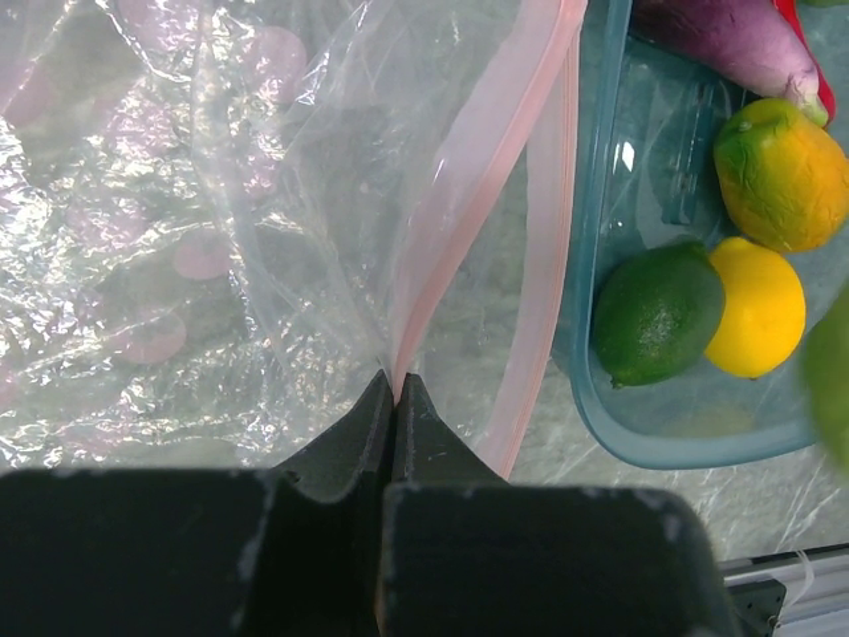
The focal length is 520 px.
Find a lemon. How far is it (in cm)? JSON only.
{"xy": [762, 325], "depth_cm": 31.7}
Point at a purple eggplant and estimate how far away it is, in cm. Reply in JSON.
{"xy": [740, 39], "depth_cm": 26.4}
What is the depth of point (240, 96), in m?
0.232
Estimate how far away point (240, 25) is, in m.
0.225
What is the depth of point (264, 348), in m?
0.263
